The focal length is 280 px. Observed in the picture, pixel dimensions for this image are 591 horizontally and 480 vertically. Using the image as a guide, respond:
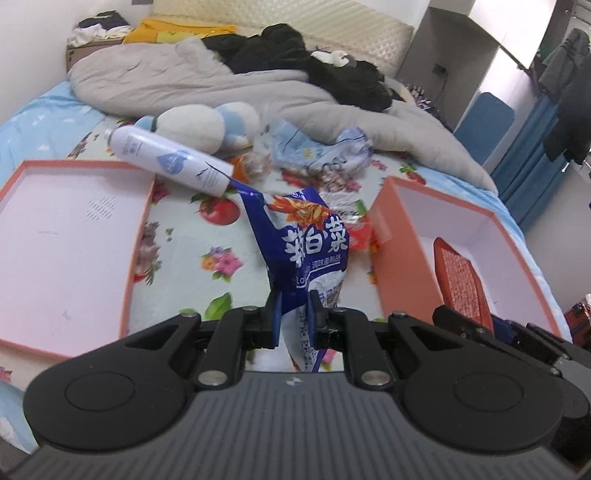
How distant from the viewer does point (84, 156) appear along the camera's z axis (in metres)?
0.430

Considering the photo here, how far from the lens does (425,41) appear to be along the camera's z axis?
5.062ft

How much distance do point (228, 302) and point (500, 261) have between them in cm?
53.7

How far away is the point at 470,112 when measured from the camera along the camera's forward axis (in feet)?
5.030

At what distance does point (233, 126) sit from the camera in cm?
49.5

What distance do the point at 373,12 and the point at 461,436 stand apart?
6.987ft

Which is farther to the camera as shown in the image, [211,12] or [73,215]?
[211,12]

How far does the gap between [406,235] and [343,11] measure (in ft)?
5.942

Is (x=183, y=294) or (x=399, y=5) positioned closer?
(x=183, y=294)

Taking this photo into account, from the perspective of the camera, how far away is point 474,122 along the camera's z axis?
1508 millimetres

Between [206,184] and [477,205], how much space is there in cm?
53.4

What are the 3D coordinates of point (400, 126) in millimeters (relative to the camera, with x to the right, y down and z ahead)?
(328, -327, 769)

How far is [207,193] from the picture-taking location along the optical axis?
1.418 ft

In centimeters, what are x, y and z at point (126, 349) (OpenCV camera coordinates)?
(-4.8, 3.3, 6.2)

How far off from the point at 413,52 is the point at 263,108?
180.5 centimetres

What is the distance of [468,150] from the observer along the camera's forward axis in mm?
1574

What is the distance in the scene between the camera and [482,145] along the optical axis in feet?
4.794

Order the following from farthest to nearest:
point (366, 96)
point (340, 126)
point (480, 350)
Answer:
point (366, 96), point (340, 126), point (480, 350)

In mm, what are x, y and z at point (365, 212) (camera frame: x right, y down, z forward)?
(144, -41, 555)

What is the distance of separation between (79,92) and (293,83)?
2.174 feet

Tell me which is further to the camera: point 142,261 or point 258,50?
point 258,50

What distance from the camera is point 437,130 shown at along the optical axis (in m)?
0.957

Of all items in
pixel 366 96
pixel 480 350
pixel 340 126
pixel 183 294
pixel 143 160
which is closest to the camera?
pixel 480 350
